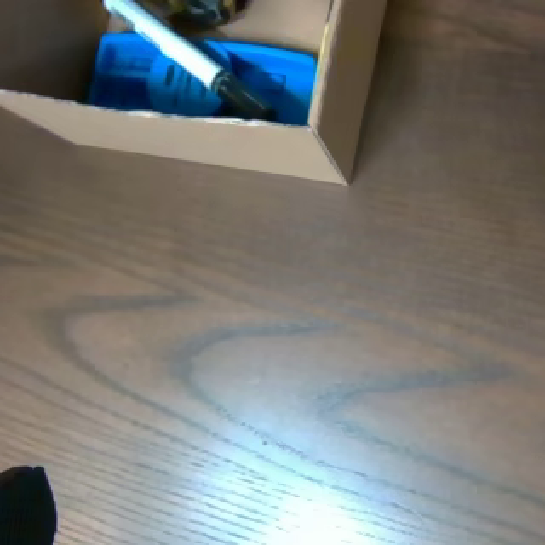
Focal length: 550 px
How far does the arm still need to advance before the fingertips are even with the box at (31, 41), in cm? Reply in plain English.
About 27.7 cm along the axis.
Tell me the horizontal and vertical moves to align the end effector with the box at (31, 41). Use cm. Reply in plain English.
Go 16.1 cm left and 7.8 cm up.
